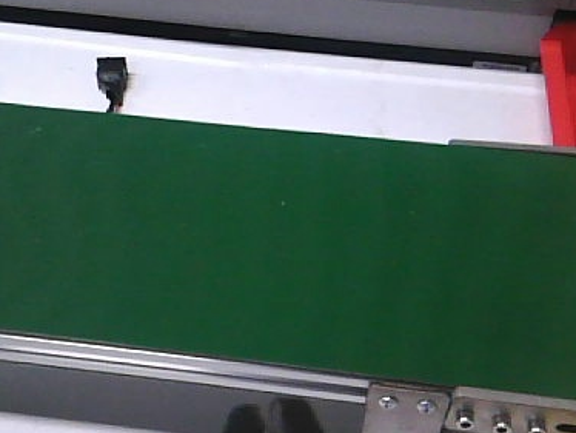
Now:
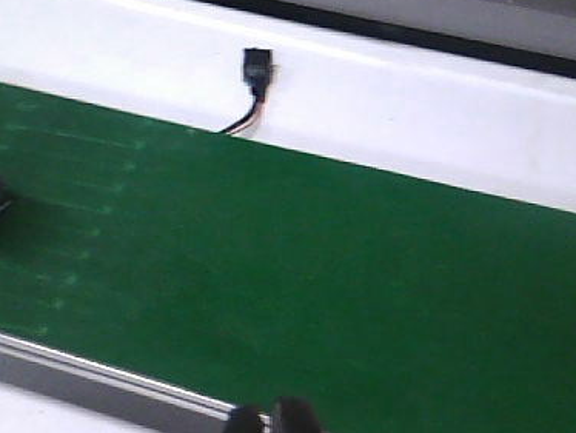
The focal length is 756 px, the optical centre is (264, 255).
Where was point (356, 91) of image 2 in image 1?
[211, 87]
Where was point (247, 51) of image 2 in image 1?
[100, 60]
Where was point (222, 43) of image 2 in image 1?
[74, 59]
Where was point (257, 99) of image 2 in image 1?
[114, 102]
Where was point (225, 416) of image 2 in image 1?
[90, 355]
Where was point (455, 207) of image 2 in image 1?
[304, 145]
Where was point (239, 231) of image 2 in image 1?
[94, 186]
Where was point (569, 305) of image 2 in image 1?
[417, 214]
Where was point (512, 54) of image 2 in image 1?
[351, 46]
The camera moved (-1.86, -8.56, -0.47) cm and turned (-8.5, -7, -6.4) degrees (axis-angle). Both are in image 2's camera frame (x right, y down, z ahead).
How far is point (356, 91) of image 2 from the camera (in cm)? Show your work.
Match in image 1: (211, 87)
Lens distortion: small
With the camera's turn undone = (211, 87) rotated by (8.5, 7, 6.4) degrees = (330, -36)
Shift in y = -36 - 91 = -127 px
Pixels from centre = -36 - 255 = -291 px
Depth = (focal length * move down - pixels from centre * move ahead) / shift = (756 * (-8.56) - (-291) * (-0.47)) / (-127) = (-6471.36 - 136.77) / (-127) = -6608.13 / (-127) = 52.0 cm
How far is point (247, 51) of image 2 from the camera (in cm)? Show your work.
Match in image 1: (100, 60)
Lens distortion: small
With the camera's turn undone = (100, 60) rotated by (8.5, 7, 6.4) degrees = (218, -73)
Shift in y = -73 - 51 = -124 px
Pixels from centre = -73 - 255 = -328 px
Depth = (focal length * move down - pixels from centre * move ahead) / shift = (756 * (-8.56) - (-328) * (-0.47)) / (-124) = (-6471.36 - 154.16) / (-124) = -6625.52 / (-124) = 53.4 cm
